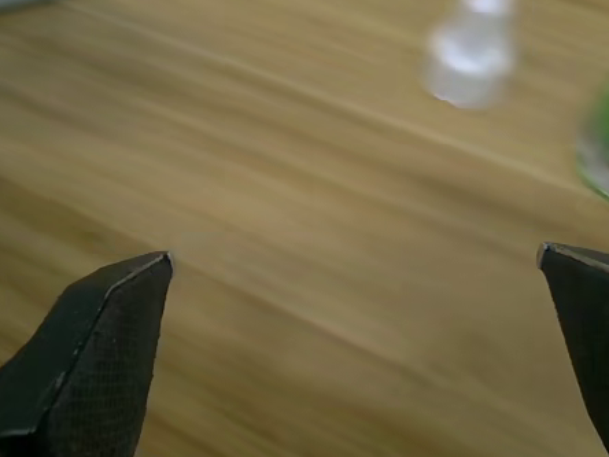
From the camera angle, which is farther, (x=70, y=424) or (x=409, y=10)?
(x=409, y=10)

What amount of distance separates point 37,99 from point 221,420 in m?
0.137

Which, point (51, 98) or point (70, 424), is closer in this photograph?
point (70, 424)

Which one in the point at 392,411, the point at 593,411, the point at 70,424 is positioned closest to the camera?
the point at 70,424

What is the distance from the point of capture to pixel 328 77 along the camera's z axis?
0.618 ft

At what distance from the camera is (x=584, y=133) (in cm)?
16.9

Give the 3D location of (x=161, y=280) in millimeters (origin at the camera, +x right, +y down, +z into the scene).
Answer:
(-27, 10, 100)

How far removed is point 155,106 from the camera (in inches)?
7.54

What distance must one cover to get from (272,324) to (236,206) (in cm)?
4.1

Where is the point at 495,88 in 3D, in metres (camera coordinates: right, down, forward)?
(0.064, -0.047, 0.176)

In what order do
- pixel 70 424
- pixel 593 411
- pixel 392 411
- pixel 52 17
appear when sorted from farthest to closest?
pixel 52 17 > pixel 392 411 > pixel 593 411 > pixel 70 424

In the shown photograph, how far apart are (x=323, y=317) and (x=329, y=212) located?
34 mm

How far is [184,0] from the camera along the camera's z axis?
8.28 inches

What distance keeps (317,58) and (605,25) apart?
104 mm

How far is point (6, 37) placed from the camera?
21.2 centimetres

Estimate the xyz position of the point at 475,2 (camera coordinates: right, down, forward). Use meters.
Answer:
(0.052, -0.069, 0.159)

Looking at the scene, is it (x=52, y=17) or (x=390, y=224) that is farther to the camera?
(x=52, y=17)

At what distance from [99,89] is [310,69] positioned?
79 mm

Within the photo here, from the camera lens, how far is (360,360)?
14.8 cm

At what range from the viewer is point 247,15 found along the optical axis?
8.03 inches

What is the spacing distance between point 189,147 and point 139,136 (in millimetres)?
20

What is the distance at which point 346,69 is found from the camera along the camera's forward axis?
0.621 feet

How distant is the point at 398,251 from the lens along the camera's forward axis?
159 mm
